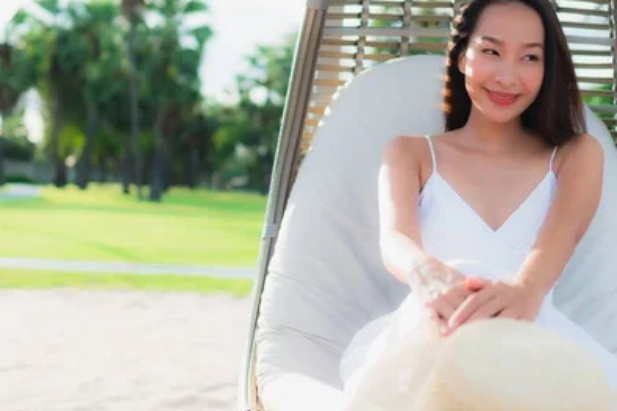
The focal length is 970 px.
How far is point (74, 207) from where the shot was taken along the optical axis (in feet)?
72.7

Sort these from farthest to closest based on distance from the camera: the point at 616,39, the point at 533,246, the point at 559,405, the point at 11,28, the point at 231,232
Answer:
the point at 11,28, the point at 231,232, the point at 616,39, the point at 533,246, the point at 559,405

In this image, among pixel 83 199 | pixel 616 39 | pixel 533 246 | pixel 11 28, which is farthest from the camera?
pixel 11 28

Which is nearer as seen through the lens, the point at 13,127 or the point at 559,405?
the point at 559,405

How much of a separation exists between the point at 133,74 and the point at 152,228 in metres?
13.8

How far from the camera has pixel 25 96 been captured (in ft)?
105

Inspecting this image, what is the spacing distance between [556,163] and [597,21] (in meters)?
0.58

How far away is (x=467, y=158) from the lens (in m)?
1.87

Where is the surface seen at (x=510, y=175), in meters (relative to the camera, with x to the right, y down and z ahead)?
(0.38, -0.06, 1.84)

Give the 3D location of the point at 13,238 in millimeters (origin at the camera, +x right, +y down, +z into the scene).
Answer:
(-4080, 453, 13627)

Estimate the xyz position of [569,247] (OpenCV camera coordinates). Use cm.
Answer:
(44, 7, 164)

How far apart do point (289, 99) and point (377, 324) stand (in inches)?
26.3

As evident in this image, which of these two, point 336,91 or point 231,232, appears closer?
point 336,91

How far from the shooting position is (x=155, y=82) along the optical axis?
1190 inches

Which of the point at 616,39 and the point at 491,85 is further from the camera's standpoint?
the point at 616,39

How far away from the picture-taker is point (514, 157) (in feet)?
6.13

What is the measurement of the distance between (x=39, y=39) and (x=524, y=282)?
31.4 meters

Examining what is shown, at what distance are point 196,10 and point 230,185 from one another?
6.09m

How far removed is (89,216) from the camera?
19.4m

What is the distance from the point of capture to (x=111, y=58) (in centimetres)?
3050

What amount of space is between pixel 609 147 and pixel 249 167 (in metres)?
30.9

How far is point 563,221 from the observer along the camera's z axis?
1.69 meters

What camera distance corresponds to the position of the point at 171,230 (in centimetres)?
1644
